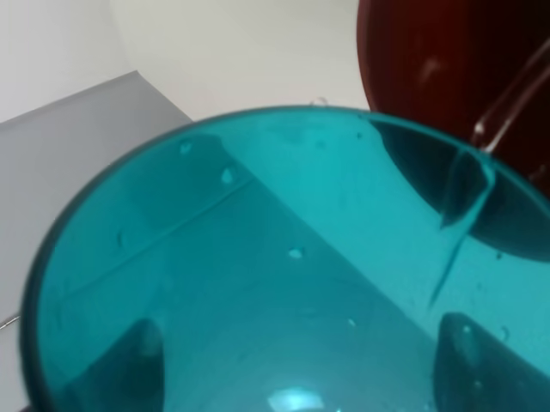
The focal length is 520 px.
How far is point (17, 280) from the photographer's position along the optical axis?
54.9cm
